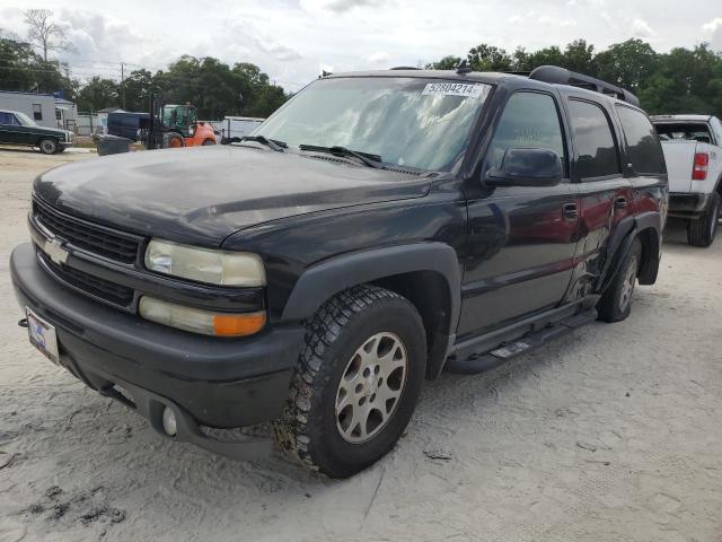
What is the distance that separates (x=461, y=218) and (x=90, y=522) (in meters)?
2.00

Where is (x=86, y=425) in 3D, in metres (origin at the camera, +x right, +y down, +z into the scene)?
(-1.33, 0.75, 2.99)

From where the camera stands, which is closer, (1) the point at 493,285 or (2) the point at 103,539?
(2) the point at 103,539

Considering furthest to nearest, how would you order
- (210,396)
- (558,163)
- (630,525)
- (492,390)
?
(492,390) > (558,163) > (630,525) > (210,396)

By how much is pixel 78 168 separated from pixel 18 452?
132 cm

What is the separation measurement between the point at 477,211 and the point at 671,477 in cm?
153

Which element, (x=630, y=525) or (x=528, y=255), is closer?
(x=630, y=525)

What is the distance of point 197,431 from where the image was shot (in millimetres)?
2186

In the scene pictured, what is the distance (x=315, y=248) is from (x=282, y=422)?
712 millimetres

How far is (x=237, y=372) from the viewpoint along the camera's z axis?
207 cm

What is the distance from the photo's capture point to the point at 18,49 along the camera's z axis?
241 ft

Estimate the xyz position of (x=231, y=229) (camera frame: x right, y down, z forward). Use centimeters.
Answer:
(-44, -14, 212)

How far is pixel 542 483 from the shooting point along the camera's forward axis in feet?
9.00

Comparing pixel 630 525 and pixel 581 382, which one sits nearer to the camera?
pixel 630 525

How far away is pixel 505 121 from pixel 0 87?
73274 mm

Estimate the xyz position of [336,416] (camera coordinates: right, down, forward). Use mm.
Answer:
(-97, 582, 2475)

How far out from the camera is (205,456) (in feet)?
9.23

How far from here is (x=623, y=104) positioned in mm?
4914

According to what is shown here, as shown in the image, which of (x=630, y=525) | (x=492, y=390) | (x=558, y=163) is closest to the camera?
(x=630, y=525)

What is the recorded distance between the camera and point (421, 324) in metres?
2.77

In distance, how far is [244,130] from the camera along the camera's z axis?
35438 mm

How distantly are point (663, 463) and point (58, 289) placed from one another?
9.46 ft

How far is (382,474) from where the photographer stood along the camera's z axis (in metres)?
2.74
